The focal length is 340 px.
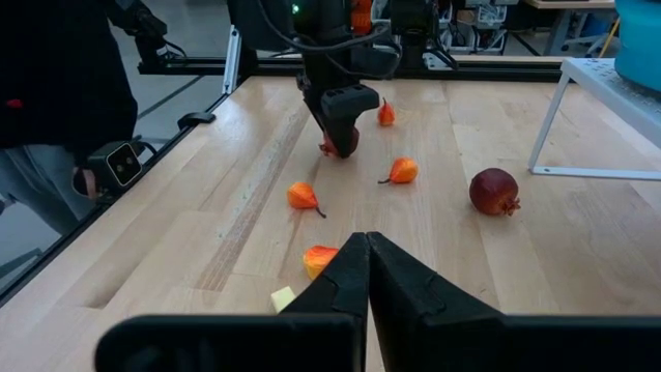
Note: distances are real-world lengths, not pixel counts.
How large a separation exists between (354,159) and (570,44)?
12.547ft

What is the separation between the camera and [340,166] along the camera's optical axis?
0.450 m

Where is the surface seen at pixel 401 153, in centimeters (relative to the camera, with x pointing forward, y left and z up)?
(47.1, -10.0, 4.5)

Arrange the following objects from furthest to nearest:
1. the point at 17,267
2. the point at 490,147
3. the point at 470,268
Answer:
the point at 17,267
the point at 490,147
the point at 470,268

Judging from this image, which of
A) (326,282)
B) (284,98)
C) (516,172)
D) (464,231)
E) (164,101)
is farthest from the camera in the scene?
(164,101)

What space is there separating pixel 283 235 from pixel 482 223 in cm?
21.0

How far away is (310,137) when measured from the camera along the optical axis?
0.518m

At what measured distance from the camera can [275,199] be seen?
0.398 metres

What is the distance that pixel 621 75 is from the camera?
0.893ft

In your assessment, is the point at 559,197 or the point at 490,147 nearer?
the point at 559,197

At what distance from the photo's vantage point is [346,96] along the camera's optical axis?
0.347 metres

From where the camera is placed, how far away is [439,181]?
0.414 meters

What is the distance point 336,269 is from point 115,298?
300 millimetres

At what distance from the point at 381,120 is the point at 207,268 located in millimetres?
347

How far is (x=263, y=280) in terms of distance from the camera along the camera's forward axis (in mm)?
305

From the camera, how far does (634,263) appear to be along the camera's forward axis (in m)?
0.303

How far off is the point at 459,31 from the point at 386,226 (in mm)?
2158

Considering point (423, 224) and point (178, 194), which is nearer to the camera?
point (423, 224)

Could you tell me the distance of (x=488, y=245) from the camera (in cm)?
32.8

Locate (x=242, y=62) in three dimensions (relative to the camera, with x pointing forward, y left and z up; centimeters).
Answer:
(73.4, 19.1, 27.0)

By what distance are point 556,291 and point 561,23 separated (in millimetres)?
3253

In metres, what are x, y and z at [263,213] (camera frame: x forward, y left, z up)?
(0.378, 0.075, -0.032)

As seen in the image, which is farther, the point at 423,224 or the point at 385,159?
the point at 385,159
